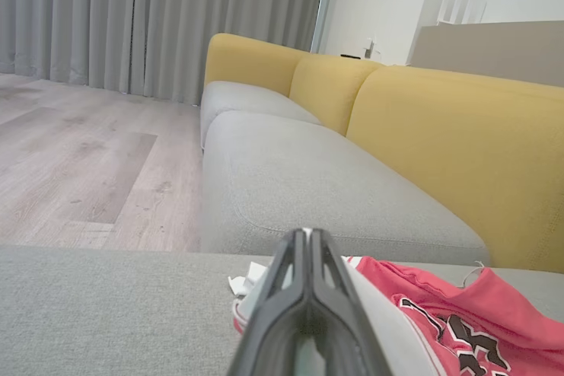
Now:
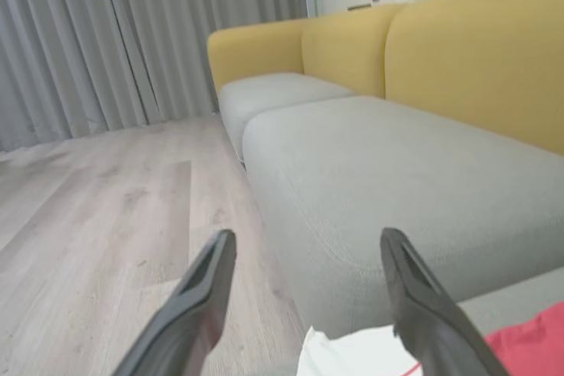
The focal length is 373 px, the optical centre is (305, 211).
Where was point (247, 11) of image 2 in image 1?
[257, 28]
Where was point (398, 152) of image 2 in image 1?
[325, 166]
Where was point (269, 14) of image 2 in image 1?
[276, 37]
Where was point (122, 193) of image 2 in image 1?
[80, 141]
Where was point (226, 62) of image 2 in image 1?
[222, 62]
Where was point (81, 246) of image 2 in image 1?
[23, 170]
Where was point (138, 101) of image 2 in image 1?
[128, 69]
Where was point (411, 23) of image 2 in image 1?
[381, 80]
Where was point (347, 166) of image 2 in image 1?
[280, 161]
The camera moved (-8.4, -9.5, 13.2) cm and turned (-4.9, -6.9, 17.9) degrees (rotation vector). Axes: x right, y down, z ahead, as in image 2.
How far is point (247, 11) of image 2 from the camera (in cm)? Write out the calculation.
Same point in image 1: (257, 28)
Lens distortion: small
With the camera's turn undone = (257, 28) rotated by (4.9, 6.9, -17.9) degrees = (240, 8)
Disparity in x = 240 - 247 = -7 px, too small to triangulate
Estimated depth ≈ 310.2 cm
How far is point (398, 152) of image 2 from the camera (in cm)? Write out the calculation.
Same point in image 1: (325, 166)
Lens distortion: small
With the camera's turn undone = (325, 166) rotated by (4.9, 6.9, -17.9) degrees = (350, 122)
Disparity in x = 350 - 398 = -48 px
Pixels from centre = 350 - 305 = 45 px
Depth = (focal length · move right - pixels from centre · move ahead) / disparity = (373 · (-8.4) - 45 · 13.2) / (-48) = (-3133.2 - 594) / (-48) = -3727.2 / (-48) = 77.6 cm
